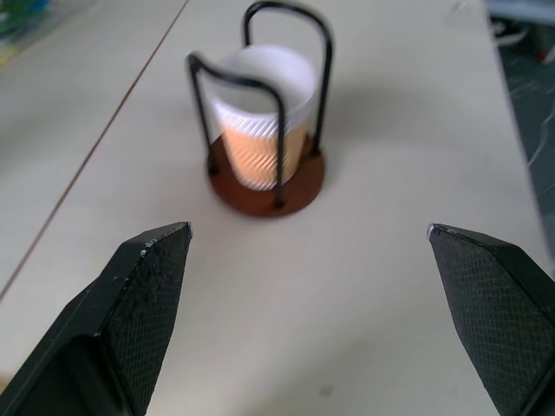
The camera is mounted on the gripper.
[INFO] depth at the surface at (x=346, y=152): 31 cm
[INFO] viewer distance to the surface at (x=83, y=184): 30 cm
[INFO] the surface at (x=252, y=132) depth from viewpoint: 22 cm
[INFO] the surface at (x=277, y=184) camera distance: 26 cm
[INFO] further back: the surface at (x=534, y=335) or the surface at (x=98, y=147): the surface at (x=98, y=147)
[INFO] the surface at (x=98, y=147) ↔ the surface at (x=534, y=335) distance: 34 cm
